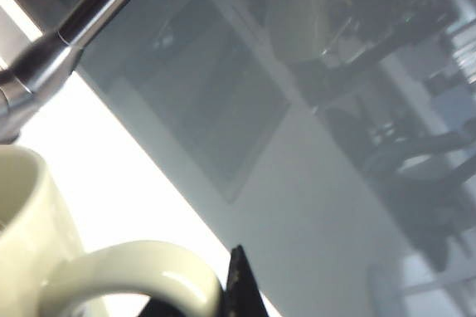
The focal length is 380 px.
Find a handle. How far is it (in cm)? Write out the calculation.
Location: (130, 276)
Edge pixels: (47, 278), (217, 278)
Apparent size = 217 - 47 = 170 px
Physical size: about 3.7 cm
Distance = focal length * physical size / apparent size = 380 * 3.7 / 170 = 8.3 cm
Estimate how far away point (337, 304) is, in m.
0.416
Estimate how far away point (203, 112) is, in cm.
36.6
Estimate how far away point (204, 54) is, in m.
0.342
